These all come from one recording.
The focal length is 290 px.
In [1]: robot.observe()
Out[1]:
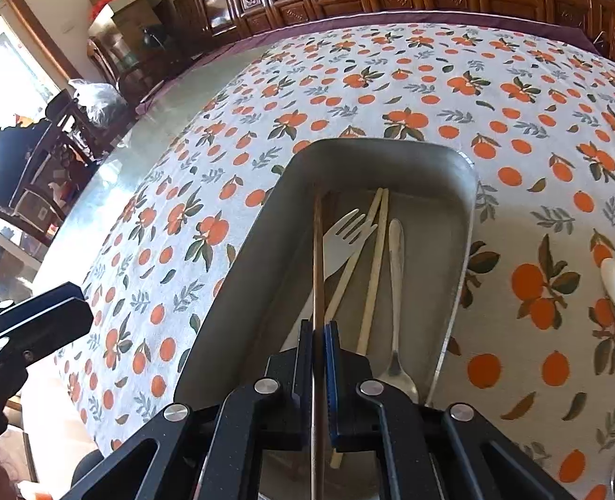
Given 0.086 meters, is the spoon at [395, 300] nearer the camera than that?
nope
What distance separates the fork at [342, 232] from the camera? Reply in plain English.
Looking through the camera, the fork at [342, 232] is about 0.210 meters away.
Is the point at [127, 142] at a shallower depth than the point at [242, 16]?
yep
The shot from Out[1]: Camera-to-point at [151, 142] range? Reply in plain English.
The z-distance from the camera to the point at [151, 142] is 0.499 meters.
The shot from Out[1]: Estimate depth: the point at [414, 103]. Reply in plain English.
The point at [414, 103] is at a depth of 0.270 meters.
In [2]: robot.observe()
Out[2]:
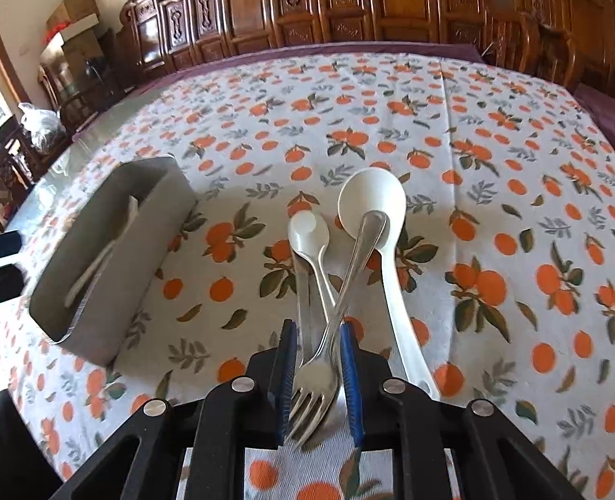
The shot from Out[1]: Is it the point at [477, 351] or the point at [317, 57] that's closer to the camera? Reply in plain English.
Between the point at [477, 351] and the point at [317, 57], the one that comes first in depth is the point at [477, 351].
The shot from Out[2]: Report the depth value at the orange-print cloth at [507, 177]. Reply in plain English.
The camera is separated from the orange-print cloth at [507, 177] by 0.230 meters.
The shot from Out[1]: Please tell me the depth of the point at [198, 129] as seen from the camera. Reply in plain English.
The distance between the lens and the point at [198, 129] is 0.426 meters.
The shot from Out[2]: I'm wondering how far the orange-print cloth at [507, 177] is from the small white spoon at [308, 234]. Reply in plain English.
Measured in 3D, the distance from the small white spoon at [308, 234] to the orange-print cloth at [507, 177] is 0.206 meters.
